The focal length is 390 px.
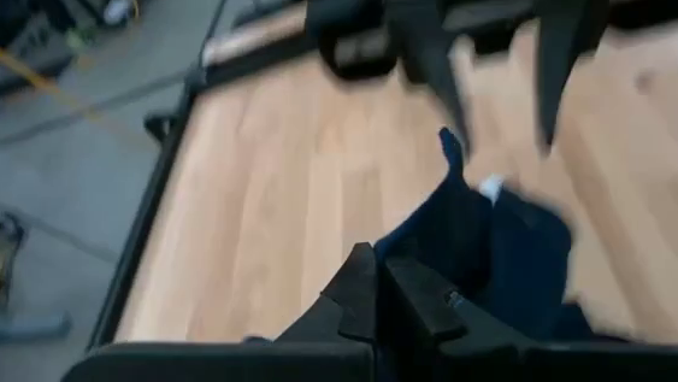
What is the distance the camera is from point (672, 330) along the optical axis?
0.903 ft

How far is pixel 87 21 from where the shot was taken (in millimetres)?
4191

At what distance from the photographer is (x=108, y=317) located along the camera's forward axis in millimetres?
502

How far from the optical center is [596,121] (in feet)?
1.328

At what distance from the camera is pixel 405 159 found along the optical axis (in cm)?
48.0

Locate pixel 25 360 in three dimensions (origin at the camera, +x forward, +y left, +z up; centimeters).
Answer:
(185.2, 150.9, -81.9)

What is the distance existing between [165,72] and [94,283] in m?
1.850

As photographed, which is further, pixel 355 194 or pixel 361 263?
pixel 355 194

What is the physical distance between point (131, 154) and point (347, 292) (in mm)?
2939

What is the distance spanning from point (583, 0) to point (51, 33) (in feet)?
18.054

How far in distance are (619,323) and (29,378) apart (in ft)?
7.689

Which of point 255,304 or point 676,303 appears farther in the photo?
point 255,304

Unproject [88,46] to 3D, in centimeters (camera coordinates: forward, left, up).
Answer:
(434.3, 276.9, 159.6)

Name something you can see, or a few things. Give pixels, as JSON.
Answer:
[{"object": "towel", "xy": [430, 239]}]

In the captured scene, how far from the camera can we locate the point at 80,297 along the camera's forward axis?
1.980 meters

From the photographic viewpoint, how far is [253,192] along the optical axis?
21.82 inches

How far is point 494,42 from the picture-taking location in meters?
0.204

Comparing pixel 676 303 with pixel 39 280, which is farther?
pixel 39 280
